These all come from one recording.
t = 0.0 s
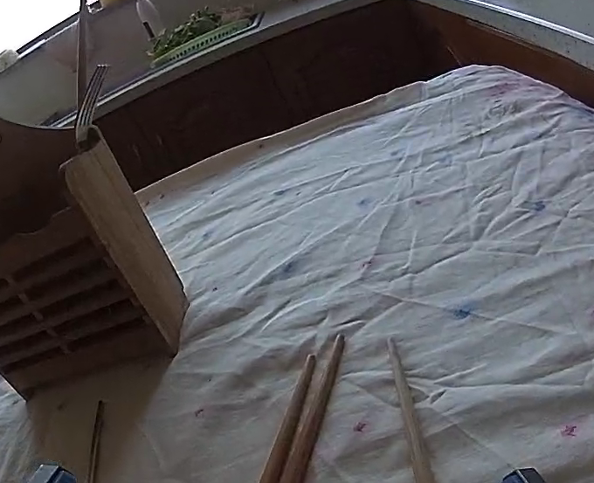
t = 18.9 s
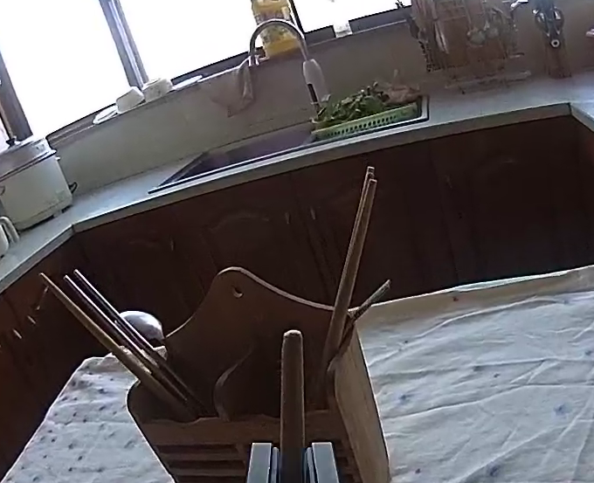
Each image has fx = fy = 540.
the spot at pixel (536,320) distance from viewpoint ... 495mm
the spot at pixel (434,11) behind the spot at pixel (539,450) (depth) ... 1087mm
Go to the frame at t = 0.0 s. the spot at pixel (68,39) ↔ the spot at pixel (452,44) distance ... 1362mm
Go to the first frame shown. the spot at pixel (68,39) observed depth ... 1679mm
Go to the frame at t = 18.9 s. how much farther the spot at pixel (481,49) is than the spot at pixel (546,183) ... 249mm
